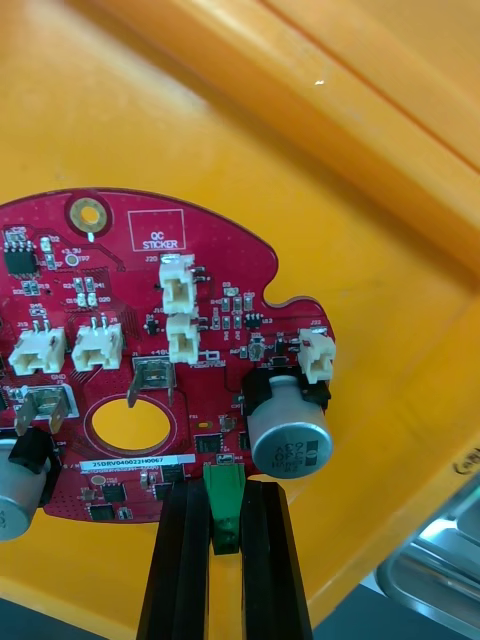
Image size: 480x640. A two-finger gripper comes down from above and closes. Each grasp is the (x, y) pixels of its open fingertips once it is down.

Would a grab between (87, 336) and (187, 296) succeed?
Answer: No

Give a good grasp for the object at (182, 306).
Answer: [[141, 240], [212, 328]]

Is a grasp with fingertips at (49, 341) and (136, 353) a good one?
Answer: No

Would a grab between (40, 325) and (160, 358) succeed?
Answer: No

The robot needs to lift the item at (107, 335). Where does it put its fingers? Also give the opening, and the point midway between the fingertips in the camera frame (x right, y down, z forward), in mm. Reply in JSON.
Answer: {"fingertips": [[94, 309], [106, 378]], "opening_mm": 36, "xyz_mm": [-60, 16, 181]}

